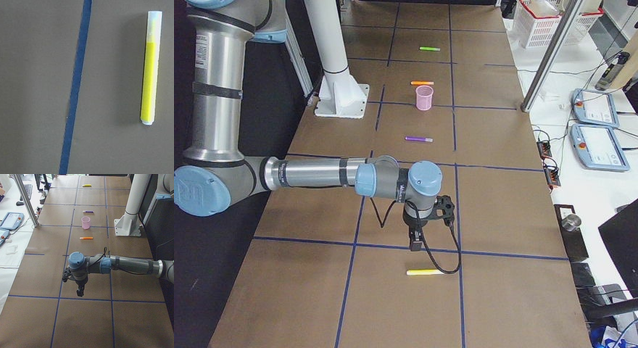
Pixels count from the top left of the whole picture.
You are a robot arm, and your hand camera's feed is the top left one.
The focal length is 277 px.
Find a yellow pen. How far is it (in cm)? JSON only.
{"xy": [150, 67], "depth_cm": 32.3}
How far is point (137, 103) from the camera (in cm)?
33.5
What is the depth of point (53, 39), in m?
0.325
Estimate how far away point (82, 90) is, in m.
0.332
